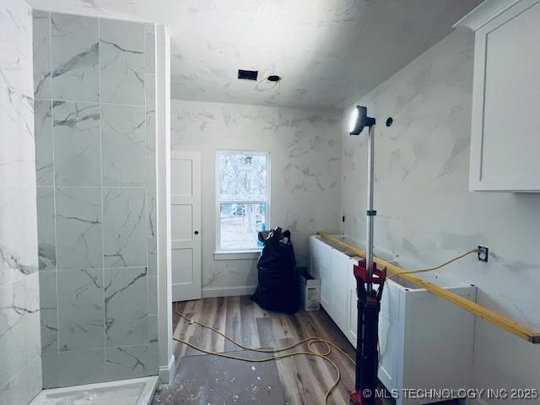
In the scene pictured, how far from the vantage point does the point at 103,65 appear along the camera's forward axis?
150 cm

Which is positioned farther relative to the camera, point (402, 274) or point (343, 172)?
point (343, 172)

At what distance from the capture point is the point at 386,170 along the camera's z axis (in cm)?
230

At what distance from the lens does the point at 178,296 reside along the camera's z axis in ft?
9.54

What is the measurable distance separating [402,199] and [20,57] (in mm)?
2799

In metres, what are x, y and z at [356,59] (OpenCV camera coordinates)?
(0.71, -1.17, 1.95)

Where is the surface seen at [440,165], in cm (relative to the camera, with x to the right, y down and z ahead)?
(122, -26, 171)

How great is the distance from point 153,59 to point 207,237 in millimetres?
2000

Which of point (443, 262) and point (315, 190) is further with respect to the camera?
point (315, 190)

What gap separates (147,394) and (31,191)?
1437 millimetres

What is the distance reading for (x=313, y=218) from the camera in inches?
127

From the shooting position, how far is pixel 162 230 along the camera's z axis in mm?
1632

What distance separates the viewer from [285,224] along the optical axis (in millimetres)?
3170

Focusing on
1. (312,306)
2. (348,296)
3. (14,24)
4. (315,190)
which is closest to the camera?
(14,24)

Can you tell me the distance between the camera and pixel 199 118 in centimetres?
291

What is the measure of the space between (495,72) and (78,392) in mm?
2925

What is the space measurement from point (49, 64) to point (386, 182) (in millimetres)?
2689

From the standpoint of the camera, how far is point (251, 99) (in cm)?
282

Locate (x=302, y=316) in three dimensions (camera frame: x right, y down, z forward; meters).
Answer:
(0.35, 1.25, 2.59)

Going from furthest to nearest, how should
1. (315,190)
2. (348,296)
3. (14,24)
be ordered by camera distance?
(315,190) > (348,296) > (14,24)

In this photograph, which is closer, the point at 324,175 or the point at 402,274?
the point at 402,274

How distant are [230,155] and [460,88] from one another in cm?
235

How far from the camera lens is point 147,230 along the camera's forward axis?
62.4 inches
